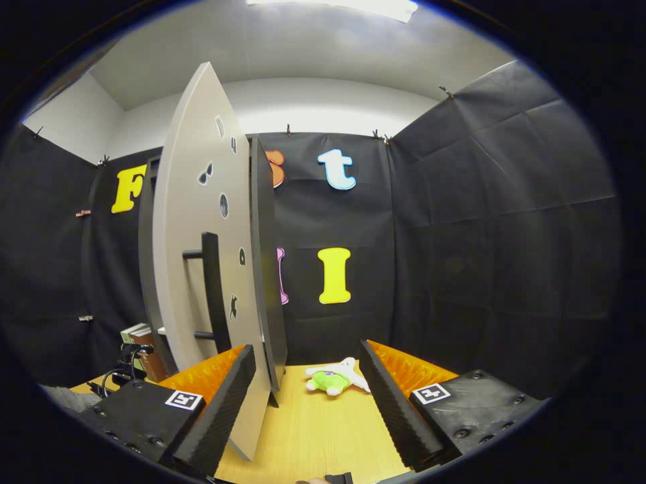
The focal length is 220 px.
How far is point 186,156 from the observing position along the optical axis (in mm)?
162

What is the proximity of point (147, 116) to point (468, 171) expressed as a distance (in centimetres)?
184.6

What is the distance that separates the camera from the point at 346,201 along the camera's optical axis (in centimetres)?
99.4

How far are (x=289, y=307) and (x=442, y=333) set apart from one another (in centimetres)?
67.1

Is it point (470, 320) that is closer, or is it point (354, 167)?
point (470, 320)

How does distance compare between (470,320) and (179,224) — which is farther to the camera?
(470,320)

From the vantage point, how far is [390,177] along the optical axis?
105.3 centimetres

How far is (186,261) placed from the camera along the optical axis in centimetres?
16.3

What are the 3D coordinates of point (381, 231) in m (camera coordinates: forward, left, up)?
(1.012, -0.286, 0.058)

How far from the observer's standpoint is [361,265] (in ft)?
3.216

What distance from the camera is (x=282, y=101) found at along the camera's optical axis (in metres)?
1.030

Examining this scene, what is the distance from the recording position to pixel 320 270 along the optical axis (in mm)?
943

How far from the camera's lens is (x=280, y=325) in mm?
608

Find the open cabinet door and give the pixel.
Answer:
[199,255]

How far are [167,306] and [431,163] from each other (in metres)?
0.978

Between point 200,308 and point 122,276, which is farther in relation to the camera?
point 122,276

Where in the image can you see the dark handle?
[211, 289]

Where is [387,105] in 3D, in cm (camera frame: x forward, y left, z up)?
(114.0, -46.2, 104.2)

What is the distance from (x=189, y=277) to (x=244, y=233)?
0.797 feet
